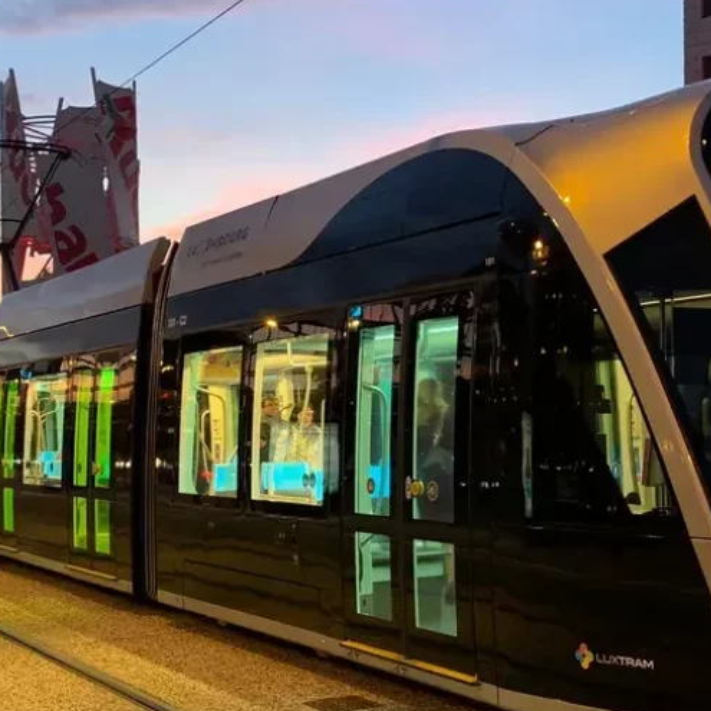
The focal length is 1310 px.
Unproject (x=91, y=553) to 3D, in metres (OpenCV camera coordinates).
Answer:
(-2.52, 1.90, 12.70)

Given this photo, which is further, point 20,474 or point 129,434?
point 20,474

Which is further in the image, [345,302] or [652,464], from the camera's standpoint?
[345,302]

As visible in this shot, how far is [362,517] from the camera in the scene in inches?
307

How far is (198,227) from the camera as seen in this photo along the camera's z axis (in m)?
10.9

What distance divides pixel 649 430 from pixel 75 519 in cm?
871

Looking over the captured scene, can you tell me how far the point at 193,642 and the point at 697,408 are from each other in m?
5.92

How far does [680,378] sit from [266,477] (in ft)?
13.7

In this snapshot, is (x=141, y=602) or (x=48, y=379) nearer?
(x=141, y=602)

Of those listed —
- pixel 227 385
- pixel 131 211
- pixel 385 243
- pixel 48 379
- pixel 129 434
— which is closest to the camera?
pixel 385 243

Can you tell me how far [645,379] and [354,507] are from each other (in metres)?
2.76

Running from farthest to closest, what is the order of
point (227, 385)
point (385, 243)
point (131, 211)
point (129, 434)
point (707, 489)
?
1. point (131, 211)
2. point (129, 434)
3. point (227, 385)
4. point (385, 243)
5. point (707, 489)

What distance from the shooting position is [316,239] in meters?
8.71

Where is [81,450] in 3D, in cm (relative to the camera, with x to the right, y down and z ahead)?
(-268, 93, 1298)

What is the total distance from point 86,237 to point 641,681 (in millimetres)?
25125

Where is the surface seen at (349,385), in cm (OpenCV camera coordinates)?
(-3, 18, 800)

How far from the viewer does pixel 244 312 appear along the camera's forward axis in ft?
31.4

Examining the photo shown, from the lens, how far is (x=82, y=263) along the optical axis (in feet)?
96.6

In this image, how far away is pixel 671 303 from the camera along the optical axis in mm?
5621

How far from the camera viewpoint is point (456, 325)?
691 centimetres

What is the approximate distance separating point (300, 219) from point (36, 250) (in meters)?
22.8

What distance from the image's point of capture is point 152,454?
11.1 m

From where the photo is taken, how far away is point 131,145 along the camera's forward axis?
29.8m
